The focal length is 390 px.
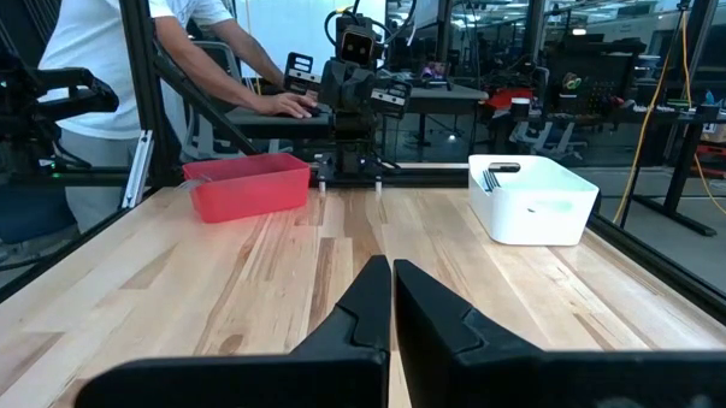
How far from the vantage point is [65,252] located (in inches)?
19.56

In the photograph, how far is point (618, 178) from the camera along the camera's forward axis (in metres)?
3.745

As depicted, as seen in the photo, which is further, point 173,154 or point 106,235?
point 173,154

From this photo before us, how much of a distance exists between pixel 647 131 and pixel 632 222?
0.732m

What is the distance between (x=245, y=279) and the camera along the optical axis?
1.464 feet

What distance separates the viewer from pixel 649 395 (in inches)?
1.41

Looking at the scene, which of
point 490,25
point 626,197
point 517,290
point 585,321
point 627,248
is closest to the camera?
point 585,321

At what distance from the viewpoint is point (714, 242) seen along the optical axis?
2543 mm

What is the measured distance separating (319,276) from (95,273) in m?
0.262

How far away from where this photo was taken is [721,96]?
365.4 cm

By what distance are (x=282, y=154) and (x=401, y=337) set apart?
657 millimetres

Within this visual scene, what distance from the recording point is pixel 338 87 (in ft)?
1.712

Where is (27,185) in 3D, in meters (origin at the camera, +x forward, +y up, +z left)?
(0.735, 0.035, 0.642)

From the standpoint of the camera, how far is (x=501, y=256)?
0.509 metres

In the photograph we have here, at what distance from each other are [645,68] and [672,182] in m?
1.191

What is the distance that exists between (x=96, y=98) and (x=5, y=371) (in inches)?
23.70

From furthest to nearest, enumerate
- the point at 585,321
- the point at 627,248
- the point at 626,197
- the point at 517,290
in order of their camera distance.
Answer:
the point at 626,197
the point at 627,248
the point at 517,290
the point at 585,321

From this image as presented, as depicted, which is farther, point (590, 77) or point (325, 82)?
point (590, 77)

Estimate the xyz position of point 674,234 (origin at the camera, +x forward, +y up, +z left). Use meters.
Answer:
(2.656, -0.207, -2.148)

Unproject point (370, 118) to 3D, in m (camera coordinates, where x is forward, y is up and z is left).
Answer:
(0.715, 0.157, -0.013)

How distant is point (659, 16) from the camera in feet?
10.925

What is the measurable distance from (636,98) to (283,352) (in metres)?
2.764

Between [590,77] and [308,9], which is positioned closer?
[590,77]
